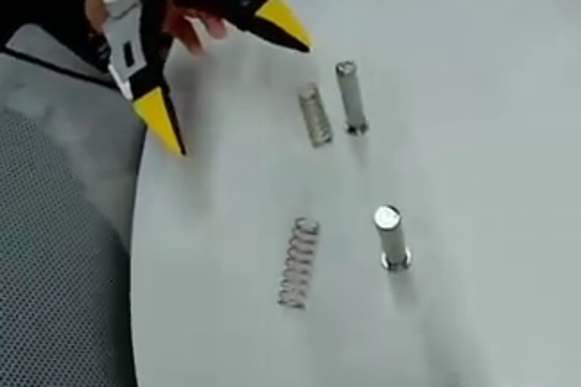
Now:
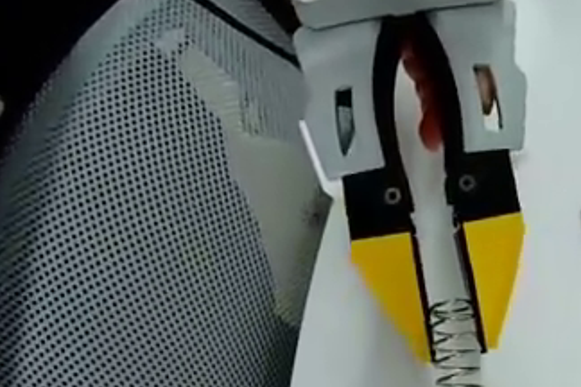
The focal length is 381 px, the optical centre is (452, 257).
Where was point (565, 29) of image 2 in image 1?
out of view
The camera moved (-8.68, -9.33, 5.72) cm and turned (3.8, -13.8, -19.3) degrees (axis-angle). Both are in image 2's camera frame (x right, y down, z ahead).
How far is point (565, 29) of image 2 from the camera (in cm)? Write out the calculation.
Same point in image 1: out of view, so can't triangulate
Depth ≈ 30.3 cm
